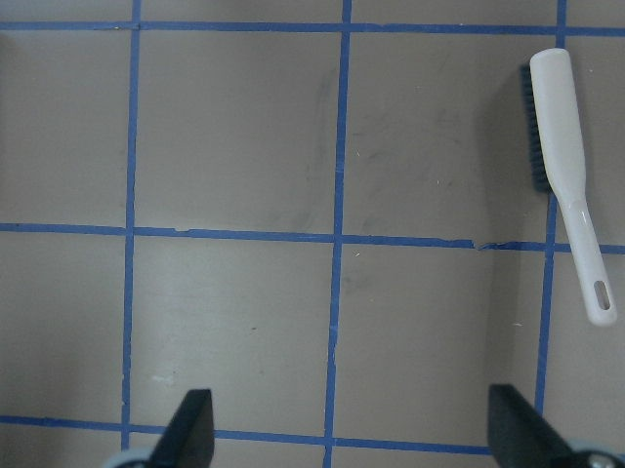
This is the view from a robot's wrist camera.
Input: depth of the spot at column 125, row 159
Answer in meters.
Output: 0.530 m
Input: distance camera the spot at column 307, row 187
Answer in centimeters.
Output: 52.0 cm
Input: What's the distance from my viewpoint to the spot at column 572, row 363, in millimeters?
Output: 512 mm
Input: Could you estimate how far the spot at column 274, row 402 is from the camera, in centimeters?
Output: 53.4 cm
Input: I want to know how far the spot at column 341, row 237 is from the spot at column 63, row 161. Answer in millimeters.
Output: 340 mm
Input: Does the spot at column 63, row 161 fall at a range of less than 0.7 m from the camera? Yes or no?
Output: yes
